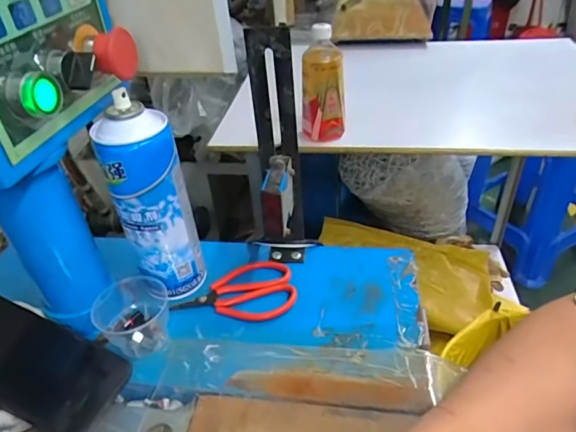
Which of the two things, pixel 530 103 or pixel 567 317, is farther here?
pixel 530 103

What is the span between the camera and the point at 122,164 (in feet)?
1.161

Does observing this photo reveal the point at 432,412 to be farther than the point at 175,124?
No

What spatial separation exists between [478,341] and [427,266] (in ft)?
1.804

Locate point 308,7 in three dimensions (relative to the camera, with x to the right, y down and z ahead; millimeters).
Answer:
(60, -603, 1284)

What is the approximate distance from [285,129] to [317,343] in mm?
195

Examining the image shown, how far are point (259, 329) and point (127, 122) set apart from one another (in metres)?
0.215

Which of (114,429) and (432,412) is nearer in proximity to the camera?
(432,412)

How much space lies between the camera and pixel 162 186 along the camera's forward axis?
377 mm

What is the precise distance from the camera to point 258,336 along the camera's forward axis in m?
0.405

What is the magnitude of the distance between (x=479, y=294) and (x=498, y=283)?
0.195 metres

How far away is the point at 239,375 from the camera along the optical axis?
0.375m

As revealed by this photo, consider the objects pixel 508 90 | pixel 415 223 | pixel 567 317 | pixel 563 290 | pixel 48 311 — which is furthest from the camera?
pixel 563 290

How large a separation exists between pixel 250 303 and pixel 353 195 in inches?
41.89

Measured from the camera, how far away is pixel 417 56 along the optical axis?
1.171 m

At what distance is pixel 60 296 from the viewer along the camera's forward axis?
39.6cm

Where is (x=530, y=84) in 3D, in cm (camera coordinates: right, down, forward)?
(62.3, -33.9, 113.9)

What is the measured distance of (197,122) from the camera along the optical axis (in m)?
1.222

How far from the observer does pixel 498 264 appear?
1439 mm

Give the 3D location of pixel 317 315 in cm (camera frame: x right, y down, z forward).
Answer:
(2.8, 9.4, 42.1)

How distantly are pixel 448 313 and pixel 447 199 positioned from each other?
0.379 metres

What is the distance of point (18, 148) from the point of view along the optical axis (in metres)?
0.284

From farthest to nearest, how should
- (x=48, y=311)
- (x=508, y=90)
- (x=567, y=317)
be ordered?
(x=508, y=90) > (x=48, y=311) > (x=567, y=317)
